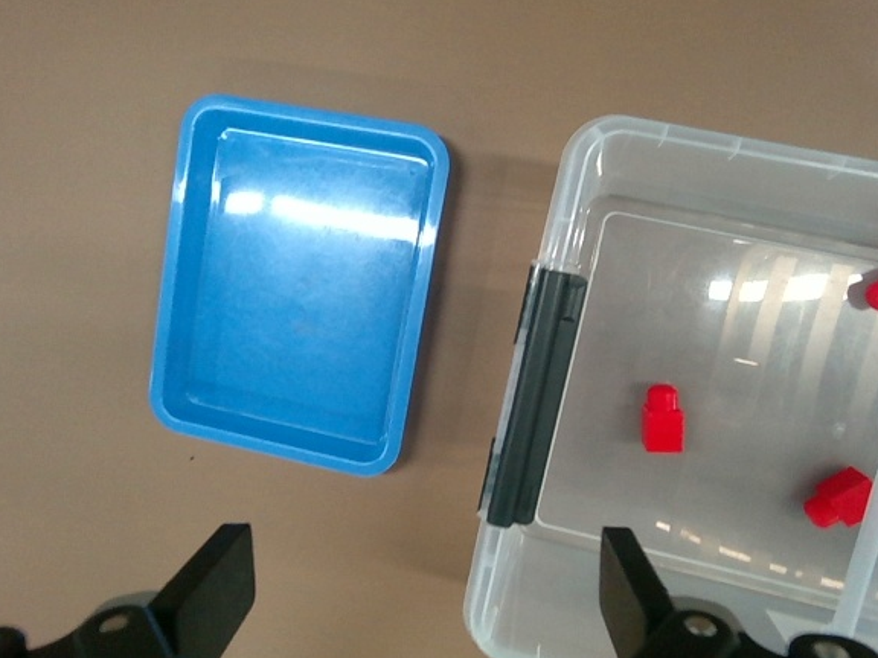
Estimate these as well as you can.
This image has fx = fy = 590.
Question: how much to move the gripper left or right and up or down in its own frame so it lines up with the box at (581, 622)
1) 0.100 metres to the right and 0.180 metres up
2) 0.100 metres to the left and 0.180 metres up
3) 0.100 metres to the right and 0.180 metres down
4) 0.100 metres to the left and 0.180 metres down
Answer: 3) 0.100 metres to the right and 0.180 metres down

